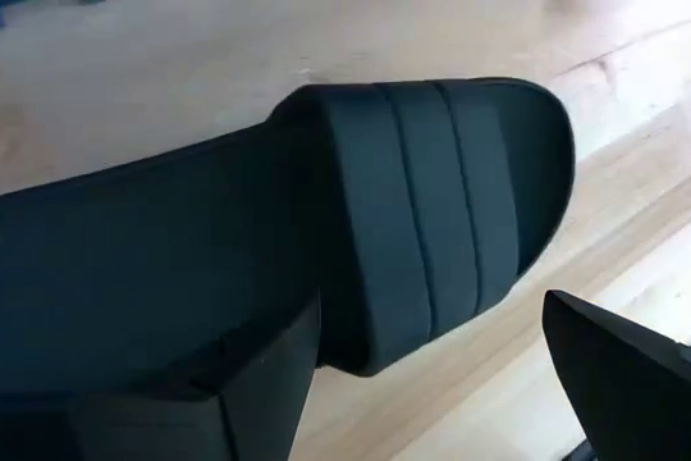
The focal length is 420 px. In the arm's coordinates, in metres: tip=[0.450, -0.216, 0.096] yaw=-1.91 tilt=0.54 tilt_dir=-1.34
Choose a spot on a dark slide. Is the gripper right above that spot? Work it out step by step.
Dark slide: at (297, 245)
Spot straight below the gripper: (409, 296)
Gap right in the image ≈ -0.027 m
Gap up in the image ≈ 0.015 m
Image right, in the arm's axes = (cos(yaw), sin(yaw)) = (cos(-1.91), sin(-1.91)) = (-0.333, -0.943)
Image up, in the arm's axes = (-sin(yaw), cos(yaw)) = (0.943, -0.333)
Move = gap right × image right + gap up × image up = -0.027 × (-0.333, -0.943) + 0.015 × (0.943, -0.333) = (0.023, 0.020) m
Target = tip + move = (0.450, -0.216) + (0.023, 0.020) = (0.473, -0.196) m
Length of the move = √(0.023² + 0.020²) = 0.030 m
Lined up (within 0.02 m)? 0.030 ≥ 0.02, so no
